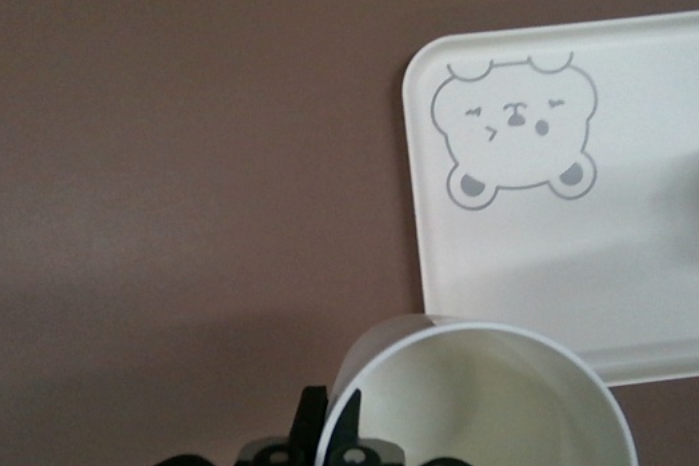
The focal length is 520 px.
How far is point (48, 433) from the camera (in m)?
0.323
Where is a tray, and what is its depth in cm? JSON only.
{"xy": [587, 155], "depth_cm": 31.8}
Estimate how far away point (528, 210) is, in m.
0.319
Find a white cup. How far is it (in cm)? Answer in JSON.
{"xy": [486, 394], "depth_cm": 19.6}
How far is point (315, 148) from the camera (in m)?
0.318
